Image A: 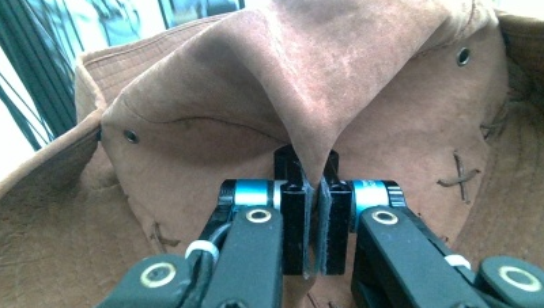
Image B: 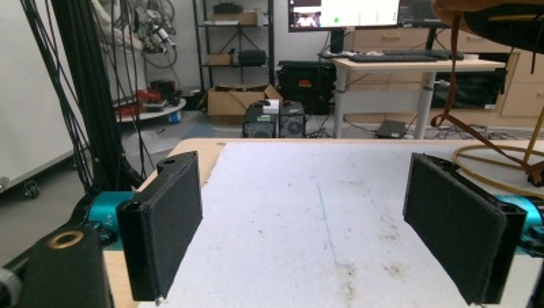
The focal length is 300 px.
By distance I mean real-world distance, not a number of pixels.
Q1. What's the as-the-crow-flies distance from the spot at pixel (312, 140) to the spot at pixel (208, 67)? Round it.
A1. 2.71 m.

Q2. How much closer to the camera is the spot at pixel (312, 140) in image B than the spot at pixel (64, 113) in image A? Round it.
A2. 0.51 m.

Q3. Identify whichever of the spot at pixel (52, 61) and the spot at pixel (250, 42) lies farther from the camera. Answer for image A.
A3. The spot at pixel (52, 61).

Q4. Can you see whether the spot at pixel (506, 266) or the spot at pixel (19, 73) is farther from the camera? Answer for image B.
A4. The spot at pixel (19, 73).

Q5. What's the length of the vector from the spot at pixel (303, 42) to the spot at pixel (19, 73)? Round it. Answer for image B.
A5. 2.29 m.

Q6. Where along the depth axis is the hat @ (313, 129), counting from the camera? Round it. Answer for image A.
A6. 0.09 m.

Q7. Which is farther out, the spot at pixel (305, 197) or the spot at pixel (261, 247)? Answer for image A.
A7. The spot at pixel (305, 197).

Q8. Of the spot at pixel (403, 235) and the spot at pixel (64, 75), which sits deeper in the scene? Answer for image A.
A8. The spot at pixel (64, 75).

